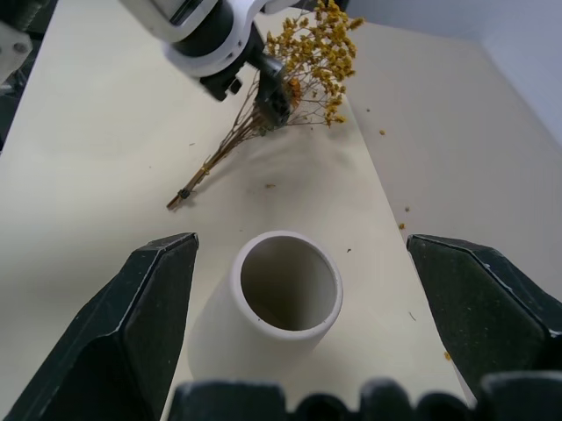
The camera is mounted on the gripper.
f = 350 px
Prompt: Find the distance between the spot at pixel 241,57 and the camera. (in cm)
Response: 25.9

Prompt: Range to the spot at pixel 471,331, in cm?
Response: 7.5

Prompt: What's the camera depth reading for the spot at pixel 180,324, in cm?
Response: 8.7

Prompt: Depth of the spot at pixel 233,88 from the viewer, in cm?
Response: 29.5

